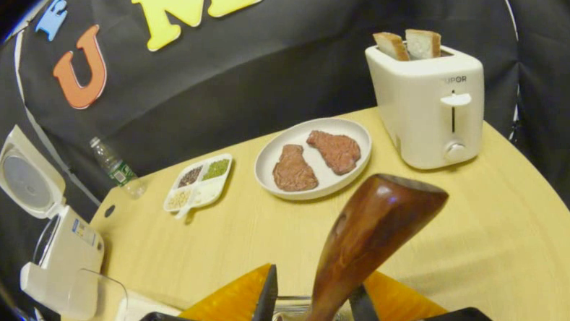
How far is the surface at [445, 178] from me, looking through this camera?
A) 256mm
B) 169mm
A)

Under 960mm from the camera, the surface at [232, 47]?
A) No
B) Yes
B)

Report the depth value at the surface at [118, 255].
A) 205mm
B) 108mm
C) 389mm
C)

